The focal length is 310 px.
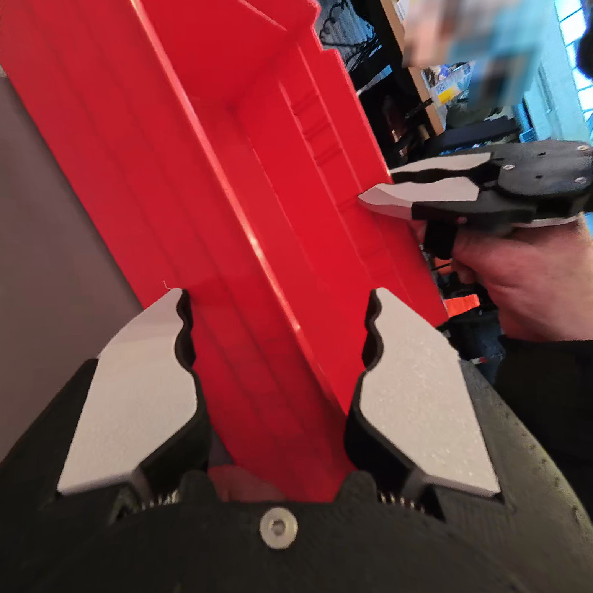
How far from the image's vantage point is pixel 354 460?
7.4 cm

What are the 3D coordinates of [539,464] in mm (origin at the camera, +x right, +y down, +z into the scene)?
(48, 34, 63)

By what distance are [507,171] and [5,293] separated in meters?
0.296

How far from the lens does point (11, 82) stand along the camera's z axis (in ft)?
0.514

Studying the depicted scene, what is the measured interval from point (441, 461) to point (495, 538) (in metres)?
0.014

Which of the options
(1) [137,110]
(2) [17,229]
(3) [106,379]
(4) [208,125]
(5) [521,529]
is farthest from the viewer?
(4) [208,125]

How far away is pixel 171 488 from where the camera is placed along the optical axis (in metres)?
0.065

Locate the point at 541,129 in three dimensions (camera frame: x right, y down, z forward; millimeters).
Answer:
(3717, -2535, 5120)

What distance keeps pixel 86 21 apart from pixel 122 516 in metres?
0.152

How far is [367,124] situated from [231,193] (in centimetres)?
20.7

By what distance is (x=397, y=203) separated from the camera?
0.800 feet

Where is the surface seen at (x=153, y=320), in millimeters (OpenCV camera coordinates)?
(-48, 8, 100)

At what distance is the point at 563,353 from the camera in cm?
22.9

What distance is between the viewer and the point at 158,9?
0.174 m

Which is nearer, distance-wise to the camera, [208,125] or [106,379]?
[106,379]

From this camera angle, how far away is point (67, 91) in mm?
128

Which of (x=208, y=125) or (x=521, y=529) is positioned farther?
(x=208, y=125)

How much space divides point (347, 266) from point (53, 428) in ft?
0.897

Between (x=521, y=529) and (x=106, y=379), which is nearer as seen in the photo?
(x=521, y=529)

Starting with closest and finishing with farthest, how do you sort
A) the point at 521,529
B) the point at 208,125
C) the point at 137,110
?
the point at 521,529 → the point at 137,110 → the point at 208,125

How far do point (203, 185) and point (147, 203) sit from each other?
0.036 m

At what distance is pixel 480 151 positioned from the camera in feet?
0.846

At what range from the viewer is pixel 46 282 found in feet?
0.455
